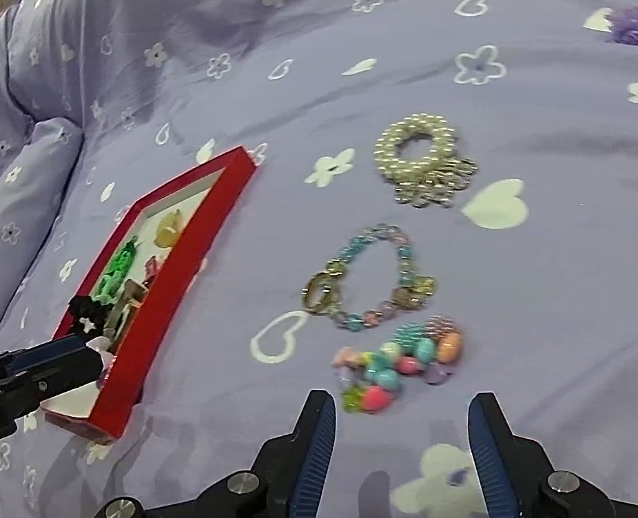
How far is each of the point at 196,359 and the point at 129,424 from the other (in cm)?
6.8

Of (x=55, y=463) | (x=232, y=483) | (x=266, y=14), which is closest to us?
(x=232, y=483)

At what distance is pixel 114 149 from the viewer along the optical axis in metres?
0.729

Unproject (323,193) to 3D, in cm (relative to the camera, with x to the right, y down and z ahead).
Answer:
(0.3, -4.8, 30.9)

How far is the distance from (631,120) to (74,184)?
94.3 cm

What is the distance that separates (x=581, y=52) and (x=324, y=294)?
259mm

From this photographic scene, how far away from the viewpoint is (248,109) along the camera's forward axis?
51.0 centimetres

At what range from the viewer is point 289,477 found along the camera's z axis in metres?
0.082

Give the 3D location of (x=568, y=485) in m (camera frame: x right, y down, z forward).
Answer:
(0.048, 0.045, 0.064)

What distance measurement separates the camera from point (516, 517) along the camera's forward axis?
0.208ft

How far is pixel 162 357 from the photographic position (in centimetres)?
28.3

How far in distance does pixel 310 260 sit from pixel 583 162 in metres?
0.174

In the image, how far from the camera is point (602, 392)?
0.360 ft

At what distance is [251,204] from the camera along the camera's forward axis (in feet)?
1.185

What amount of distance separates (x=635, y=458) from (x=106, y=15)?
86.7cm

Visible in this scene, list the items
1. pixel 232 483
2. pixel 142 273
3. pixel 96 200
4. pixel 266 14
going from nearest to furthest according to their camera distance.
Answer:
pixel 232 483 < pixel 142 273 < pixel 266 14 < pixel 96 200

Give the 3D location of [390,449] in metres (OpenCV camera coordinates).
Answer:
(0.025, 0.072, 0.148)

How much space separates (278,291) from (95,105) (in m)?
0.760

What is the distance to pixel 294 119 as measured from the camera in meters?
0.424

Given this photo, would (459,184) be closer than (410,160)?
Yes

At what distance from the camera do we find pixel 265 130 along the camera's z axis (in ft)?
1.498

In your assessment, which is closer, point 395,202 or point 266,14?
point 395,202
